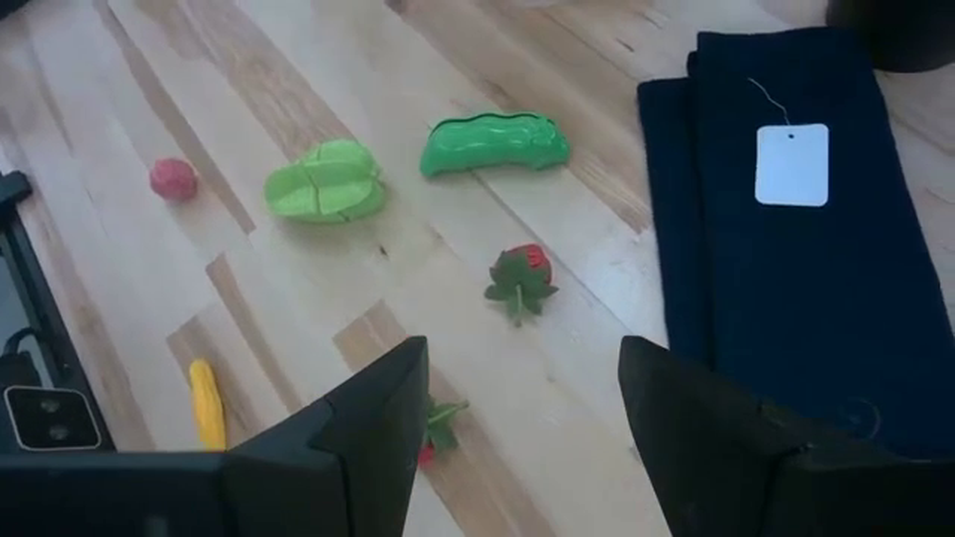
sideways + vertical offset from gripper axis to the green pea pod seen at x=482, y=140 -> 0.9 cm to the left / 2.6 cm up
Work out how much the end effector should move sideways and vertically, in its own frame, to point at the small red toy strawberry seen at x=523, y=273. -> 1.2 cm to the right / 3.5 cm down
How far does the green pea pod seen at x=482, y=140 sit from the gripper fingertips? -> 20.8 cm
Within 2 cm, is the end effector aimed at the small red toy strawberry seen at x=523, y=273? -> nope
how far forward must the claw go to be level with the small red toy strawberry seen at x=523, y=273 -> 14.3 cm
